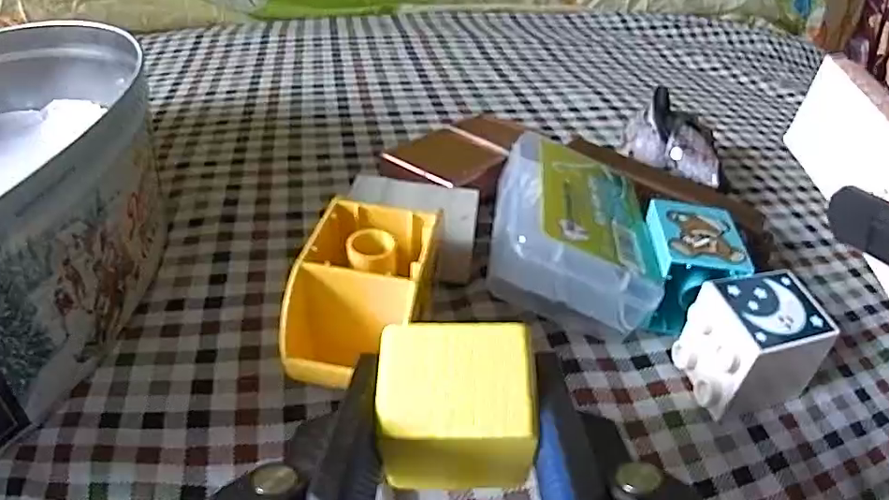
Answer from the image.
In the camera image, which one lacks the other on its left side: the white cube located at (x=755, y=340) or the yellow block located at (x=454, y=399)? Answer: The yellow block.
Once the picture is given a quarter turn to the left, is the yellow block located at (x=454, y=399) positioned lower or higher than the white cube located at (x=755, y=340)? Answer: Lower.
